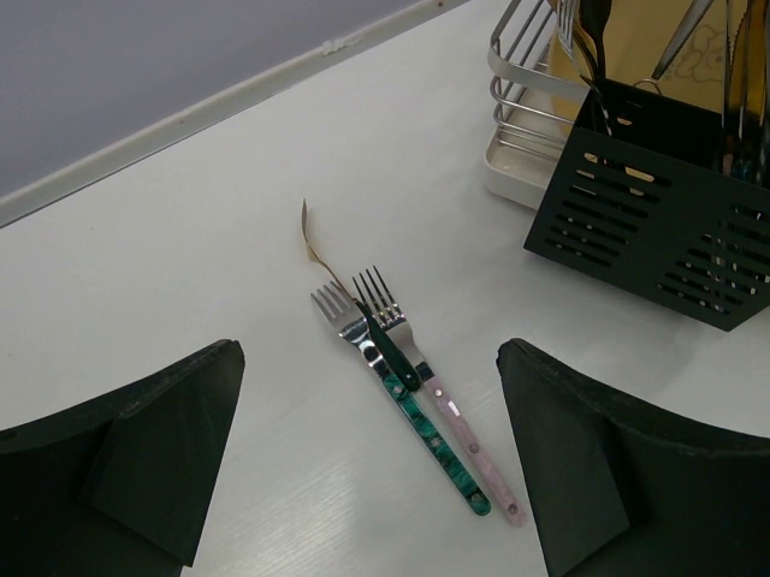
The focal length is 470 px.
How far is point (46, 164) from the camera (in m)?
0.463
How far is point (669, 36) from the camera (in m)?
0.305
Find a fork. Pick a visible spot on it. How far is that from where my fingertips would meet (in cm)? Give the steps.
Where the fingertips would meet: at (369, 346), depth ≈ 14.9 cm
Fork: at (335, 303), depth ≈ 38.4 cm
Ahead = object depth - fingertip depth = 38.4 - 14.9 = 23.5 cm
Right of the fingertips ≈ -3.8 cm
Down from the fingertips ≈ -0.9 cm
Straight-line distance = √(ahead² + right² + down²) = √(23.5² + (-3.8)² + (-0.9)²) = 23.8 cm
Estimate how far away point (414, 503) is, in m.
0.323
